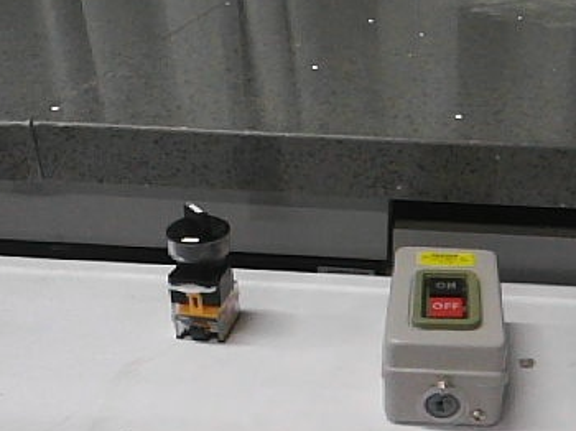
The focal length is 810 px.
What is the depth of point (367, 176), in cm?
49.0
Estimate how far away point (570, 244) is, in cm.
51.0
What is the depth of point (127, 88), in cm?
57.3
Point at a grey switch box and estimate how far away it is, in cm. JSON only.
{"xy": [443, 336], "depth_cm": 37.5}
